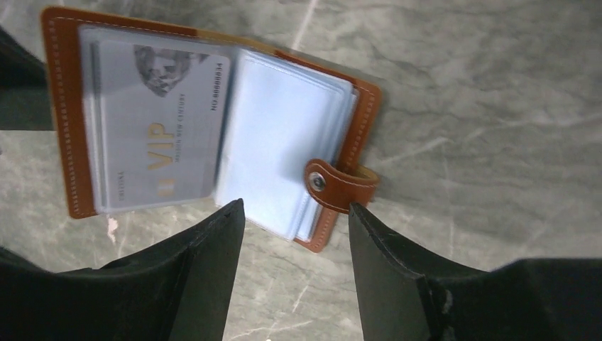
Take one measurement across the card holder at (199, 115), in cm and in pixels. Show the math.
True size ≈ 13.8 cm
Edge pixels: (53, 110), (360, 153)
Size in pixels = √((360 - 53)² + (153 - 110)²) = 310 px
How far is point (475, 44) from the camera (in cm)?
12.2
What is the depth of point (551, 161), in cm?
12.5
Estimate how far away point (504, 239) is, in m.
0.144
